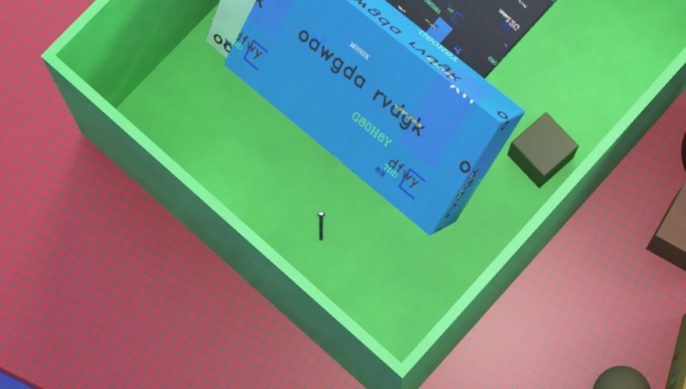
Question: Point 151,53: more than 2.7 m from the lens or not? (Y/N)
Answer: N.

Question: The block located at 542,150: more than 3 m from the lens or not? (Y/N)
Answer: N.

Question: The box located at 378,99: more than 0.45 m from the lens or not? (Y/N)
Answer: Y.

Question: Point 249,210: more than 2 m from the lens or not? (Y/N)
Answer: N.

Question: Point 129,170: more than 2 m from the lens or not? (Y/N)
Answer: N.

